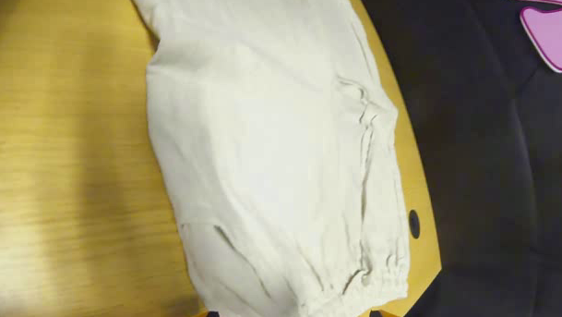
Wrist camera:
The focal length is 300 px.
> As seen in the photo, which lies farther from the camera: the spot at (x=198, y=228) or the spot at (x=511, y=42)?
The spot at (x=511, y=42).
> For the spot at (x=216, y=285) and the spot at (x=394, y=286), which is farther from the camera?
The spot at (x=394, y=286).
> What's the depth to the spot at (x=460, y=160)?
51.4 centimeters.
